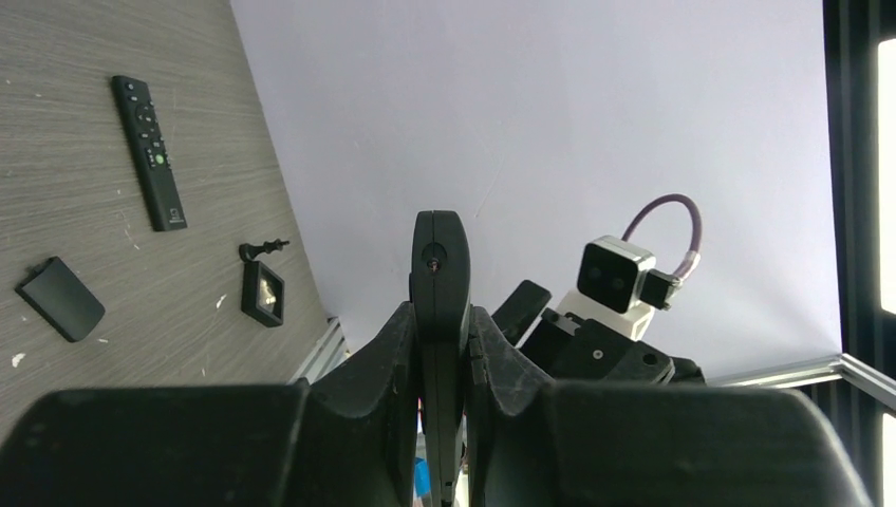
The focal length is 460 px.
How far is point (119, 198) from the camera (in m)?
0.412
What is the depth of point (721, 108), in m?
0.774
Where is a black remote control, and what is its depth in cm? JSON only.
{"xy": [129, 89], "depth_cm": 43.5}
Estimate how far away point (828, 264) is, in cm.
83.6
